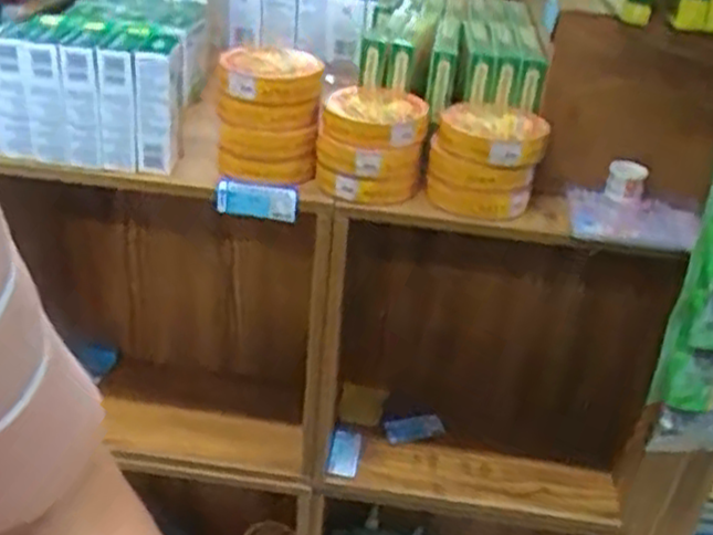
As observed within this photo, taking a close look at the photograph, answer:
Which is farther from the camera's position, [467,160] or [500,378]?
[500,378]

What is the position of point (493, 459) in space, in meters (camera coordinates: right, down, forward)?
(0.178, 0.249, 1.094)

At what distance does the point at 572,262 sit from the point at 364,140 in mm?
243

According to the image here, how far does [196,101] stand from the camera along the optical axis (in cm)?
104.2

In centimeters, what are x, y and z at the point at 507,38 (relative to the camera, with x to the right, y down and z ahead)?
(18.6, -28.2, 103.7)

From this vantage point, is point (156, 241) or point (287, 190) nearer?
point (287, 190)

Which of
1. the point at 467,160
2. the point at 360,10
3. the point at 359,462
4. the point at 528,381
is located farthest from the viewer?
the point at 360,10

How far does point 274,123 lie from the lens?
0.855 m

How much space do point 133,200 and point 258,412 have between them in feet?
1.119

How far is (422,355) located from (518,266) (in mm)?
217

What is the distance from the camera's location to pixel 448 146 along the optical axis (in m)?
0.855

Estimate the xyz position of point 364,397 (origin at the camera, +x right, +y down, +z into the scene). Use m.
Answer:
(0.010, 0.179, 1.155)

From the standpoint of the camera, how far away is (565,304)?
2.969ft

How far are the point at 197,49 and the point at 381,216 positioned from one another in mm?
434

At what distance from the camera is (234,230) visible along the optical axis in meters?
1.079

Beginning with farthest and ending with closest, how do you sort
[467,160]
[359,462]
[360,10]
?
[360,10] → [359,462] → [467,160]

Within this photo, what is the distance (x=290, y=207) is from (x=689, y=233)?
15.65 inches

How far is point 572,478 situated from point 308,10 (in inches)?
30.54

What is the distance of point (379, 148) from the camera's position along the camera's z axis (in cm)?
86.1

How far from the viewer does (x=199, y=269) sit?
1129 millimetres

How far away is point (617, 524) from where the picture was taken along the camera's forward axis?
39.68 inches

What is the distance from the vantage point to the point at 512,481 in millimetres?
1071

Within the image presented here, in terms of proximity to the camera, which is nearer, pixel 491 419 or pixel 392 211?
pixel 392 211
